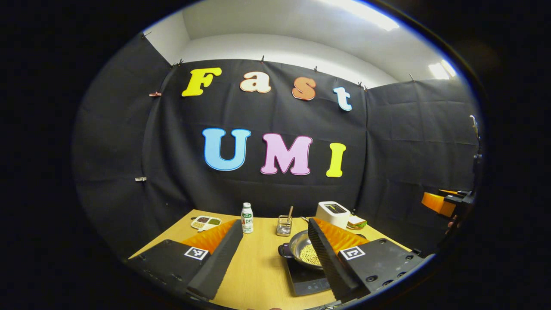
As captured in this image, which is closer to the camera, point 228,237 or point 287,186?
point 228,237

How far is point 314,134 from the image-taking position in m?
1.04

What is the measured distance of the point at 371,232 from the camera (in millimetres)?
551

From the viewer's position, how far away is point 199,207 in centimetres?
83.6

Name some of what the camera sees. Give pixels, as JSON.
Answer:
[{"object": "worktop", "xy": [258, 266]}]

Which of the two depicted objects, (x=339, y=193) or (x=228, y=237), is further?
(x=339, y=193)

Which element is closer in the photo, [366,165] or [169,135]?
[169,135]

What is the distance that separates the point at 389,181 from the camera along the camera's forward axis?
0.91m

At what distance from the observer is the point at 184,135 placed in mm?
833

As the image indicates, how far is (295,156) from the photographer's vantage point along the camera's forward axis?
100.9 centimetres

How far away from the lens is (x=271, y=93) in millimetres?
985

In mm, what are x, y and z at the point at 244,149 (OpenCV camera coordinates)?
(-217, -65, 935)

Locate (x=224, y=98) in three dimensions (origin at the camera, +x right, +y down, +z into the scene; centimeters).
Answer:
(-38.3, -51.0, 90.3)

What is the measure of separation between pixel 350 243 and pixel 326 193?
3.507 feet

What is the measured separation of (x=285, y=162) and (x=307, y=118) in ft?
1.44

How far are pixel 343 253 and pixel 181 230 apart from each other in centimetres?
78.5

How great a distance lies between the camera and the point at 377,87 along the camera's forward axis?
1.05 meters

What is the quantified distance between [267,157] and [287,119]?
36.7cm
